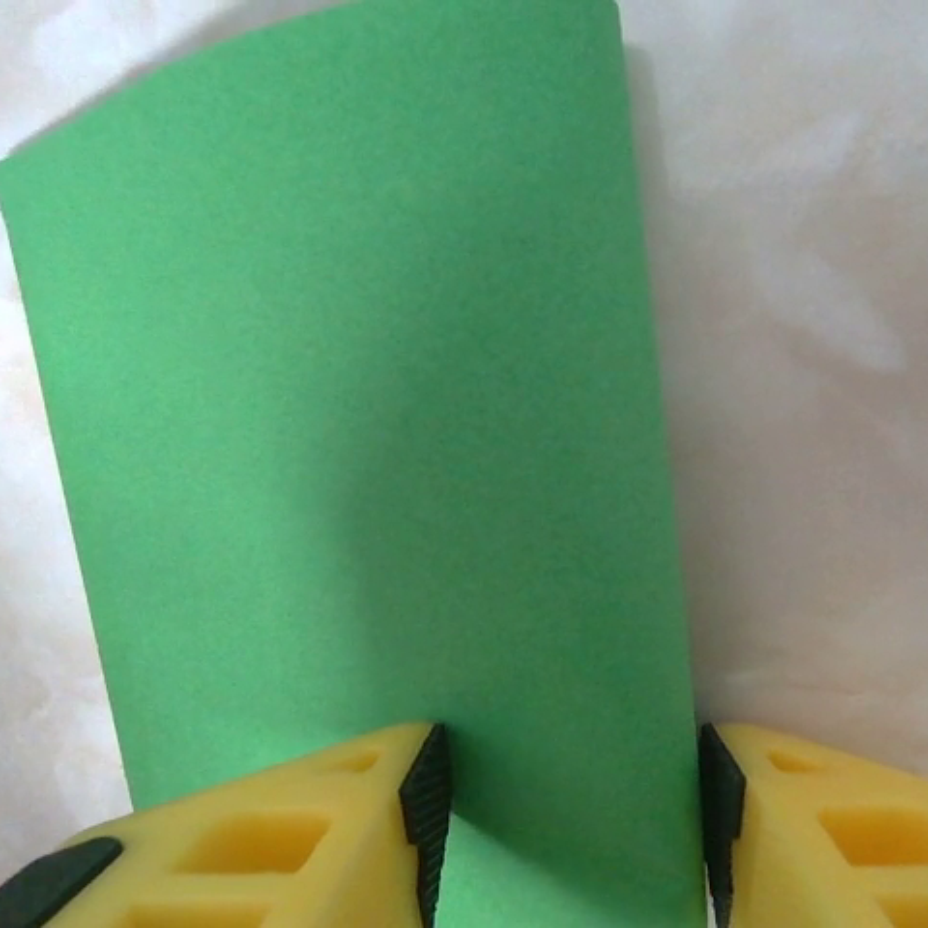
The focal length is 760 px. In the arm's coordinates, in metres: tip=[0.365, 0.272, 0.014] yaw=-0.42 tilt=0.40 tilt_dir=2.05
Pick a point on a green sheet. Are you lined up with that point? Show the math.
Green sheet: pixel (331, 260)
Where the gripper would land: (582, 747)
Offset right in the image ≈ -0.032 m
Offset up in the image ≈ 0.060 m
Image right, in the arm's axes = (cos(yaw), sin(yaw)) = (cos(-0.42), sin(-0.42)) = (0.913, -0.408)
Image up, in the arm's axes = (-sin(yaw), cos(yaw)) = (0.408, 0.913)
Move = offset right * image right + offset up * image up = -0.032 * (0.913, -0.408) + 0.060 * (0.408, 0.913) = (-0.005, 0.068) m
New position = tip + move = (0.365, 0.272) + (-0.005, 0.068) = (0.360, 0.340) m
Length of the move = sqrt((-0.005)^2 + 0.068^2) = 0.068 m
Lined up (within 0.02 m)? 0.068 >= 0.02, so no
